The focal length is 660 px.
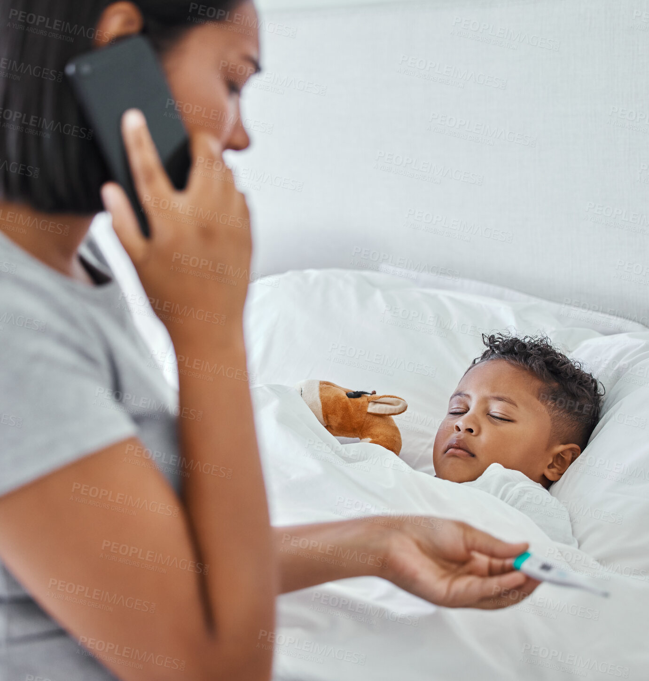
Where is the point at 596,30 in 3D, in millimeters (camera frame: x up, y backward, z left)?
(644, -1367, -566)

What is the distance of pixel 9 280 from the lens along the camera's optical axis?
0.33 m

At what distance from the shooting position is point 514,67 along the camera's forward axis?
1454mm

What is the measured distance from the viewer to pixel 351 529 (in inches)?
20.9

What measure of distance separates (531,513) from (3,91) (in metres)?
0.72

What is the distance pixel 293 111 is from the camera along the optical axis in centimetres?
166

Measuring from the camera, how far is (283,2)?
64.3 inches

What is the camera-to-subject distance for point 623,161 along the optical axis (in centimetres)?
137

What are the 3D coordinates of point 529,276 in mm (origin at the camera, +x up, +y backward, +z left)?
(144, -1475, -460)

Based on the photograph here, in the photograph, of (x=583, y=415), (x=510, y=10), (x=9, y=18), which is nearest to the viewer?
(x=9, y=18)

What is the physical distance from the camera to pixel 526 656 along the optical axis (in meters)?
0.60

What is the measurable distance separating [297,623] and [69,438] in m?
0.39

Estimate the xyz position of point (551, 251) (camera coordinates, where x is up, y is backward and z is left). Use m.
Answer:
(0.20, -1.44, -0.50)

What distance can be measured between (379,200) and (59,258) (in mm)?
1296

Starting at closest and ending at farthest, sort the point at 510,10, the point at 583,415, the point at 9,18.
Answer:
1. the point at 9,18
2. the point at 583,415
3. the point at 510,10

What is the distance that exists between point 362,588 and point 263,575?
1.03 feet

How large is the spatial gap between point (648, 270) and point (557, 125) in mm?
365

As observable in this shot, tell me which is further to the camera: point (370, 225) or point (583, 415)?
point (370, 225)

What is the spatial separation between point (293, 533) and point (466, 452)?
1.78 feet

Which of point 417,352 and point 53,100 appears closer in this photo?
point 53,100

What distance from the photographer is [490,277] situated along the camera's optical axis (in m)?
1.52

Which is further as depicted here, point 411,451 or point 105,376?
point 411,451

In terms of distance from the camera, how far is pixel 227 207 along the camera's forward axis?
13.9 inches
